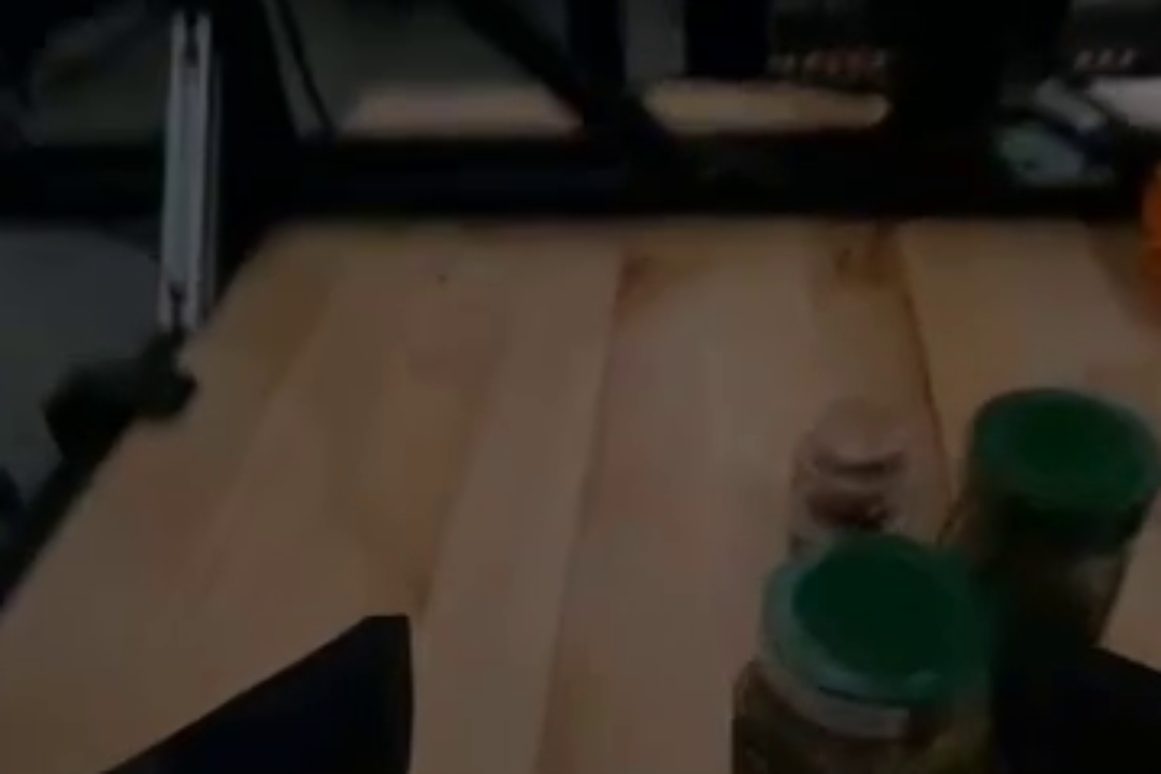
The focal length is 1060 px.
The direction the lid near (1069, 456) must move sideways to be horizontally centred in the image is left.
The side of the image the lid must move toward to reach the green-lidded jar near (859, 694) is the left.
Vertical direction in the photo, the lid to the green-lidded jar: down.
